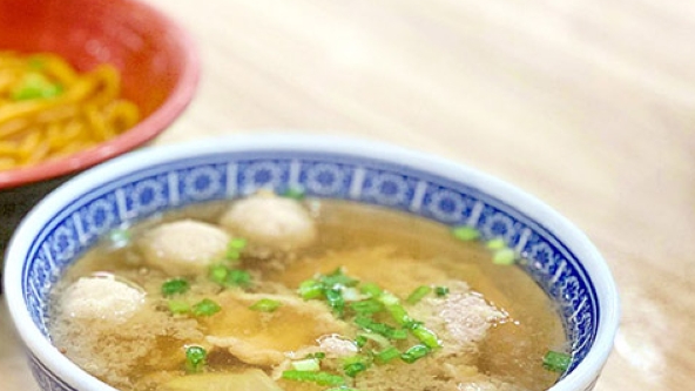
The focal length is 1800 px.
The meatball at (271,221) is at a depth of 56 centimeters.
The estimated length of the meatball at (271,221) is 3 centimeters.
